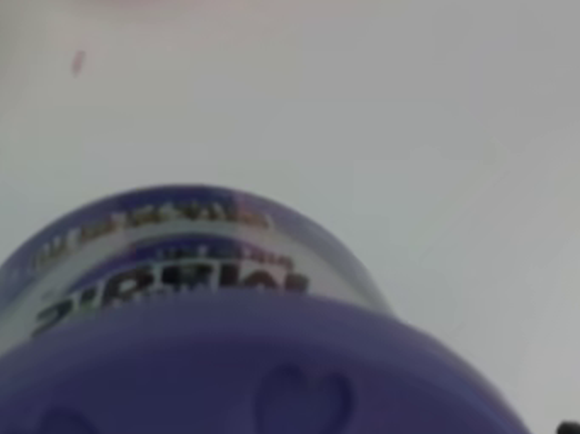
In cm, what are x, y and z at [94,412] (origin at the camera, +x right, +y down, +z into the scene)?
(-1.7, 1.7, 8.8)

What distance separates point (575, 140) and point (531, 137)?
0.018m

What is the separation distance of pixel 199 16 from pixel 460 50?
0.299ft

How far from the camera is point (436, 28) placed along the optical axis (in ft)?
1.126

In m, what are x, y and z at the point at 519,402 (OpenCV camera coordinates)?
(0.080, 0.065, 0.370)

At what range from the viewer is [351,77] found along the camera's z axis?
33.3 centimetres

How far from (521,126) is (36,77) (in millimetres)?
166

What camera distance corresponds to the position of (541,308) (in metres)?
0.370

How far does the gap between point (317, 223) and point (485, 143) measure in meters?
0.067

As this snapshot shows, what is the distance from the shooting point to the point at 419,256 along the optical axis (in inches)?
13.74

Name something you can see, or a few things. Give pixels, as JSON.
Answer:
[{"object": "tub", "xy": [191, 342]}]

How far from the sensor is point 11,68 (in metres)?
0.288

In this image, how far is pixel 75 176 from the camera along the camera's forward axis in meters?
0.298

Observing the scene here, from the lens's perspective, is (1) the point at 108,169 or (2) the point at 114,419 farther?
(1) the point at 108,169

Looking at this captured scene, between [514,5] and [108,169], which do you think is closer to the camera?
[108,169]

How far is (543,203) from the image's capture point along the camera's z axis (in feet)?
1.204

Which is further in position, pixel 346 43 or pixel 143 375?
pixel 346 43

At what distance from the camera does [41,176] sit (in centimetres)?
29.4
